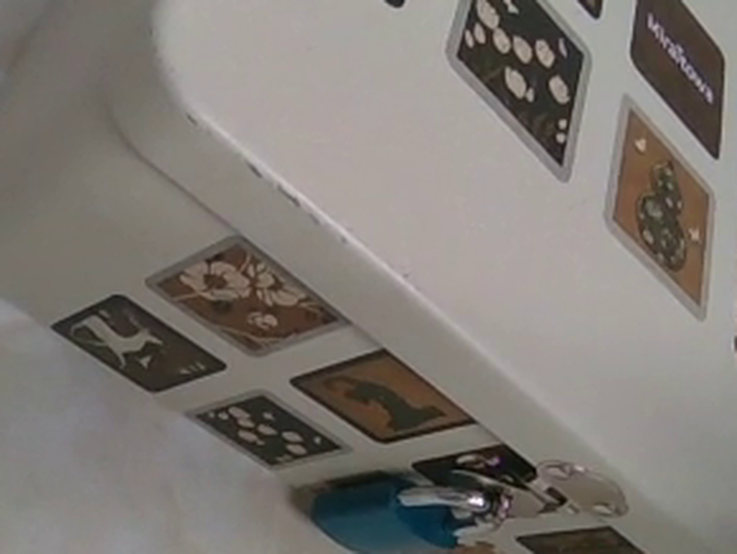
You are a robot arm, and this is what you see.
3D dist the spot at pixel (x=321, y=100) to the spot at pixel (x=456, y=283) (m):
0.038
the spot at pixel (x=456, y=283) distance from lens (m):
0.171
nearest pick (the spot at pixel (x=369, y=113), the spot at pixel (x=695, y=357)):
spot at pixel (x=369, y=113)
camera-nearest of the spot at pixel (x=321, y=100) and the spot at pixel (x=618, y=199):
spot at pixel (x=321, y=100)
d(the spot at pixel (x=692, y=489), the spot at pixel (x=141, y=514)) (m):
0.113
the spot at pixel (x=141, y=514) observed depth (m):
0.209
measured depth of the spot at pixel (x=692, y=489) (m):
0.209
